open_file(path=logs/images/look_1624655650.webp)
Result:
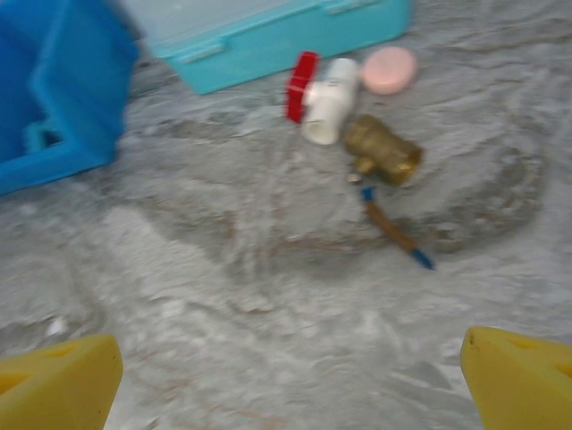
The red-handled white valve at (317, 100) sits 30.5 centimetres from the camera.
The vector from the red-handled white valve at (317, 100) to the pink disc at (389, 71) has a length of 7.2 centimetres.
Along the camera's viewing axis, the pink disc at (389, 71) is 31.4 centimetres out.
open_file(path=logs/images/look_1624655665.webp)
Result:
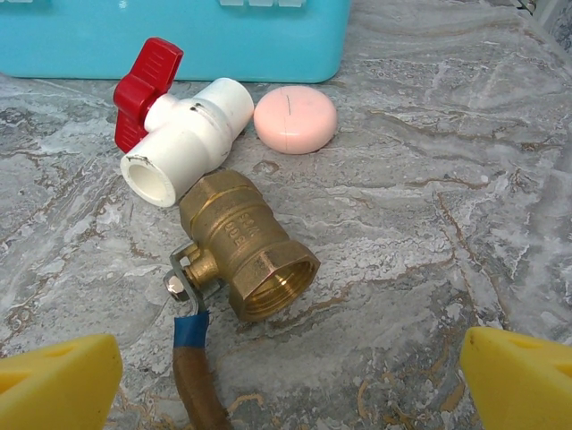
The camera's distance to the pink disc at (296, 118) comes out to 19.7 centimetres.
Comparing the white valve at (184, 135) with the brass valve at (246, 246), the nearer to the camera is the brass valve.
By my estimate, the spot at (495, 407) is 8.1 centimetres from the camera.
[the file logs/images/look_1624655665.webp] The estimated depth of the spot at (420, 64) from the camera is 26.4 centimetres.
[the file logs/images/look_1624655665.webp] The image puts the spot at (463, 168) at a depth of 20.1 centimetres.
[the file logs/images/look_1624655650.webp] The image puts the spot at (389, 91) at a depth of 31.7 centimetres.
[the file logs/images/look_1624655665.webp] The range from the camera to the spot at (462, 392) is 13.2 centimetres.
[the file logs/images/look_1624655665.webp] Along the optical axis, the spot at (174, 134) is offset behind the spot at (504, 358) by 8.7 centimetres.
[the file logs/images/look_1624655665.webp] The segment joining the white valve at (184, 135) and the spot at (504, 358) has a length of 14.8 centimetres.
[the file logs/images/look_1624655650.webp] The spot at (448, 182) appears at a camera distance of 27.3 centimetres.
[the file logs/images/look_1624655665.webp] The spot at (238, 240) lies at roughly 13.3 centimetres from the camera.
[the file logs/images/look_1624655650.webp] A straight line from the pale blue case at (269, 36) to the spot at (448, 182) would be 21.6 centimetres long.
